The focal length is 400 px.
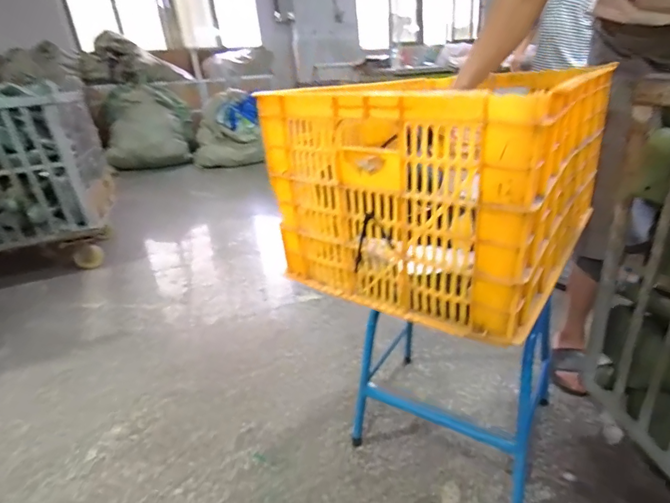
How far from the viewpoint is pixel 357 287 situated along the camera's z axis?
0.607 meters

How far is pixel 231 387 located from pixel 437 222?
979 mm

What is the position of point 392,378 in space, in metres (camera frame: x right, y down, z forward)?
(0.176, 0.380, 1.189)

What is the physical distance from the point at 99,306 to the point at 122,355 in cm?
42.1

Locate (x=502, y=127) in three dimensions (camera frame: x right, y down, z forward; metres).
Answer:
(0.167, -0.123, 0.384)

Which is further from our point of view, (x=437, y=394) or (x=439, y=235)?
(x=437, y=394)

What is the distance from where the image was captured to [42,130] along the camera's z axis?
1.869 metres

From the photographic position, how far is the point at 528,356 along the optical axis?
28.18 inches

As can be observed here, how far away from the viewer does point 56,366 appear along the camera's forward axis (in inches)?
57.20

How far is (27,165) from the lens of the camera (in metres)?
1.879

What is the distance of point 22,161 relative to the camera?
1.865 meters

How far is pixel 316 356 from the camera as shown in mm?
1328

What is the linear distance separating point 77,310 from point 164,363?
634 mm

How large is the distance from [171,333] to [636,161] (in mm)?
1522

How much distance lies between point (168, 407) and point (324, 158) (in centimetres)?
96.3

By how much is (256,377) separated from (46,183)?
56.51 inches

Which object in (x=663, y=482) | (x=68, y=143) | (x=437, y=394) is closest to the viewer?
(x=663, y=482)

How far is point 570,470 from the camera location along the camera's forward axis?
33.11 inches

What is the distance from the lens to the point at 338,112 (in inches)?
19.66

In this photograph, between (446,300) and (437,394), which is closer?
(446,300)

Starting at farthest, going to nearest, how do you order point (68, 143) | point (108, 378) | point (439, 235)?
point (68, 143) → point (108, 378) → point (439, 235)

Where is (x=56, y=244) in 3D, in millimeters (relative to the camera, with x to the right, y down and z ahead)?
(-1352, -36, 2086)

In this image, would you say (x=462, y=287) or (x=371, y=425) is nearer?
(x=462, y=287)
